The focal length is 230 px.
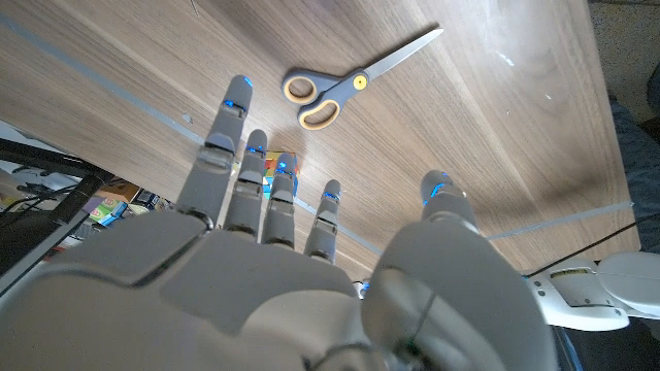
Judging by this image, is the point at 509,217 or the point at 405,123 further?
the point at 509,217

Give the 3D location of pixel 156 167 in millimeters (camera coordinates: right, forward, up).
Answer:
(-373, 504, 48)

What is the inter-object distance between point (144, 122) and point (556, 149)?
2.206 feet

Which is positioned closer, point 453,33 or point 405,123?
point 453,33

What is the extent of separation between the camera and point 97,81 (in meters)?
0.347

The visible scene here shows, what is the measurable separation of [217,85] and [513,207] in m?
0.582

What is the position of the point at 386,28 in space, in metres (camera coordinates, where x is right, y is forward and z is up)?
(0.067, 0.253, 0.167)

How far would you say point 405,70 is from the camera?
0.935 ft

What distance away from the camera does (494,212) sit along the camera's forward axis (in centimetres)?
48.7

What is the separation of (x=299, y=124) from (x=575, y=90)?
1.178 feet

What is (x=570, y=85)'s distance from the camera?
0.275 metres

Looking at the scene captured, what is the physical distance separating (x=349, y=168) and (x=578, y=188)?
1.321 feet

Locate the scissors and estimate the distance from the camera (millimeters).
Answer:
(354, 79), 294 millimeters

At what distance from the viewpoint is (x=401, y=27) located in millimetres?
251

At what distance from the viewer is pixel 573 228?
0.497 metres

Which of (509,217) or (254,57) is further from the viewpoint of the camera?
(509,217)

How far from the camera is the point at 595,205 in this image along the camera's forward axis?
0.430m

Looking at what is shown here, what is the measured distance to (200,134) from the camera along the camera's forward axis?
41.1 centimetres
